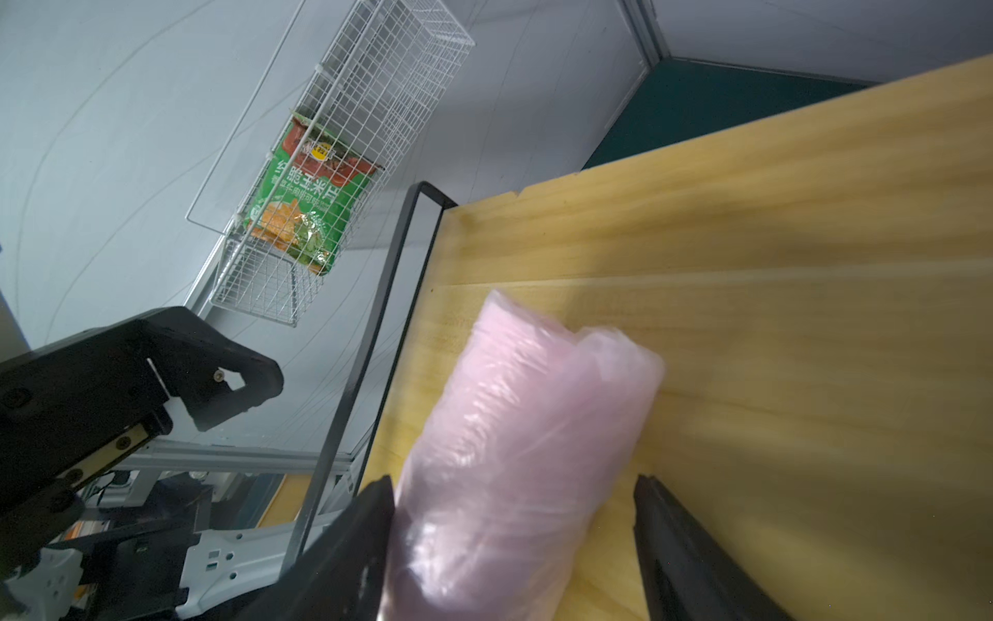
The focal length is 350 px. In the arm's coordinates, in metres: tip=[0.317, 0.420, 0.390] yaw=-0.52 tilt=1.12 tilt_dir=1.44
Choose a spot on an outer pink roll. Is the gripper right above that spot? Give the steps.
Outer pink roll: pixel (518, 456)
Going straight down, the gripper lands at: (567, 506)
Error right in the picture ≈ 0.015 m (measured parallel to the ground, though from here the point appears left of the landing spot)
Error up in the picture ≈ 0.008 m
Picture right, in the arm's axes = (cos(yaw), sin(yaw)) = (cos(-0.52), sin(-0.52)) = (0.868, -0.497)
Picture up, in the arm's axes = (-sin(yaw), cos(yaw)) = (0.497, 0.868)
Move = error right × picture right + error up × picture up = 0.015 × (0.868, -0.497) + 0.008 × (0.497, 0.868) = (0.017, -0.001) m
New position = tip + move = (0.317, 0.420) + (0.017, -0.001) = (0.334, 0.419) m
Length of the move = √(0.017² + (-0.001)²) = 0.017 m
Lined up (within 0.02 m)? 0.017 < 0.02, so yes
